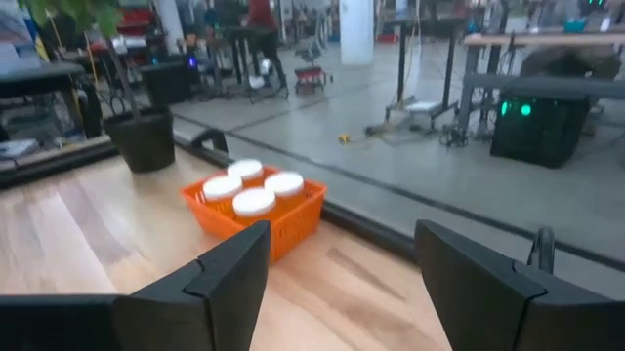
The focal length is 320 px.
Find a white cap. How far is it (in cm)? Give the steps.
Position in the image: (255, 201)
Opposite edges: (234, 206), (275, 197)
Size in the image = √((275 − 234)² + (206 − 197)²) = 42 px
True size ≈ 4.4 cm
Distance = focal length × true size ÷ size in the image = 320 × 4.4 ÷ 42 = 33.5 cm
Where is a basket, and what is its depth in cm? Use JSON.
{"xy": [294, 225], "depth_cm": 34.3}
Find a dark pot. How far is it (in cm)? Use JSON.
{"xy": [142, 136], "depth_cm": 54.8}
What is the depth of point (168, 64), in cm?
447.7
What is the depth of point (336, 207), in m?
0.404
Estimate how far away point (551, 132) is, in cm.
214.9
